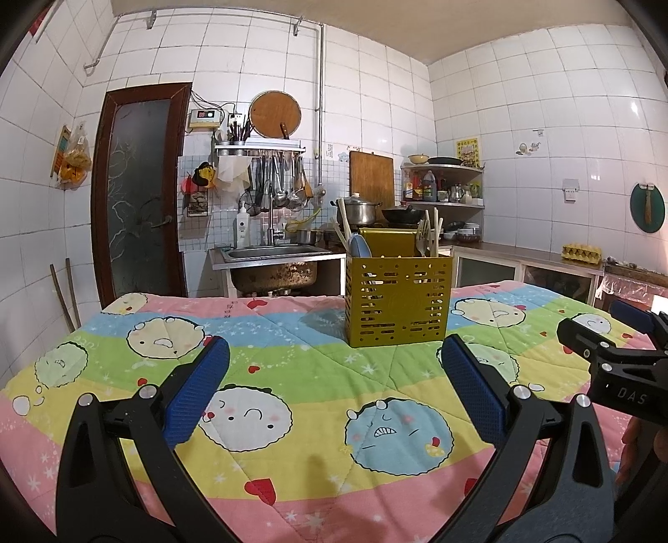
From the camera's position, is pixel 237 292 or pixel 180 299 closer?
pixel 180 299

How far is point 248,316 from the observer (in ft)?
1.448

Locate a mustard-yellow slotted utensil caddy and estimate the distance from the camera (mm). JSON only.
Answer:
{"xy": [399, 302], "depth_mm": 353}

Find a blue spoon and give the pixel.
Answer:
(360, 247)

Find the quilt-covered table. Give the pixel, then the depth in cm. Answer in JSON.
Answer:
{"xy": [292, 368], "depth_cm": 29.7}

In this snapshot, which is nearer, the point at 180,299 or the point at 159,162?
the point at 180,299

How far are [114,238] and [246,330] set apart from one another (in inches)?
58.78

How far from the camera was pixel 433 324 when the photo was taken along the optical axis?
14.29 inches

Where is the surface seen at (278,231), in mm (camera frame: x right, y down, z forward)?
(-357, -222, 1637)

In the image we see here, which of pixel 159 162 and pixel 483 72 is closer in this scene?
pixel 159 162

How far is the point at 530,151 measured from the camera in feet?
4.808

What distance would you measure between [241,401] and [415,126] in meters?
2.588

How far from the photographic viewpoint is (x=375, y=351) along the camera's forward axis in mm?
338

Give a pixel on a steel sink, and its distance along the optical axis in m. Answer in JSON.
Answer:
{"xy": [272, 255], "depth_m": 1.192}

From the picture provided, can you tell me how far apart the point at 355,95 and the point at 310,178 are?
880mm

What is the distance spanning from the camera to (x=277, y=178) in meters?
1.550

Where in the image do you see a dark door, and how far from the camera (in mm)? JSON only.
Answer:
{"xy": [138, 192], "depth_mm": 1212}

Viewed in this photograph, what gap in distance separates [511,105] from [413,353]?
236.5 centimetres

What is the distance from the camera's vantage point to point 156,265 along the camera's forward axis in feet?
4.413

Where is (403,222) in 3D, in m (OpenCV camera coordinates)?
(0.470, -0.296, 1.700)

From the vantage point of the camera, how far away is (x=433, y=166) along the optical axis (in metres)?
1.967

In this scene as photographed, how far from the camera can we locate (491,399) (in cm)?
6.1
